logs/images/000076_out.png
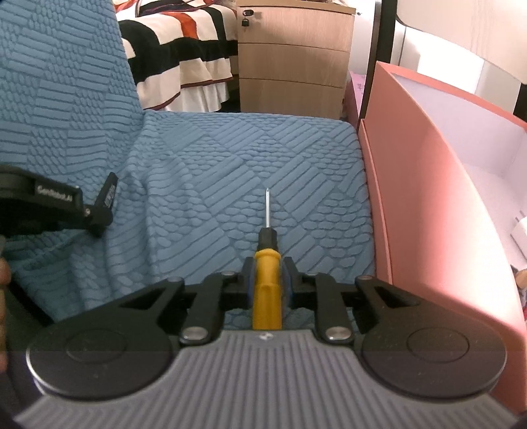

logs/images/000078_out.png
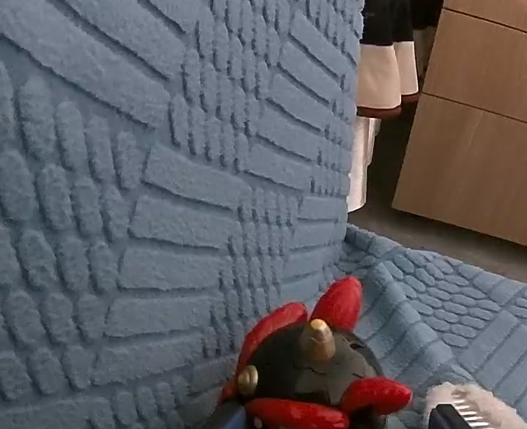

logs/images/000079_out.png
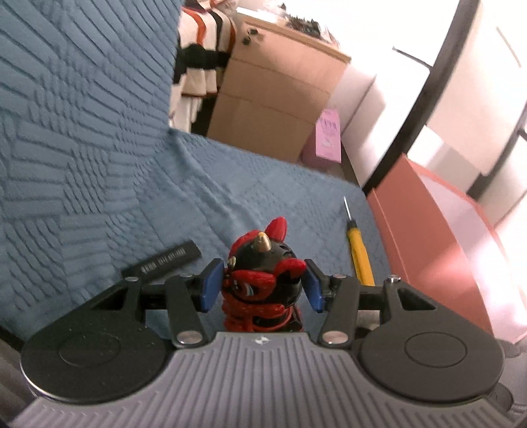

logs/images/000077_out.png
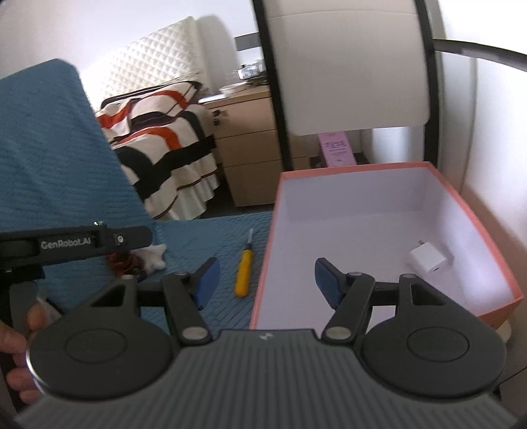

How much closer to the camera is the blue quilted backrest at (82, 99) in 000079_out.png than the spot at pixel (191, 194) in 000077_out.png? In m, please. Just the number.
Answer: 0.782
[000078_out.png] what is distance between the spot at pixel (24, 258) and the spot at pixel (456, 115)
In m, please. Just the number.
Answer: 0.831
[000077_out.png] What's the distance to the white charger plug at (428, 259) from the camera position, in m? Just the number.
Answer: 0.327
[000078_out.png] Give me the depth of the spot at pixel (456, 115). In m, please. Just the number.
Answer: 0.827
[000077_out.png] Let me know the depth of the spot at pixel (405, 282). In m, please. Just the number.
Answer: 0.079
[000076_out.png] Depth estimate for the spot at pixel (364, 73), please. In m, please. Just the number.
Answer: 1.084
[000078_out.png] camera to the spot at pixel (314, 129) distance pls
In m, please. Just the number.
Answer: 0.228
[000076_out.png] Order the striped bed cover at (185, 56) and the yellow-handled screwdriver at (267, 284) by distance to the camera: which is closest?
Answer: yellow-handled screwdriver
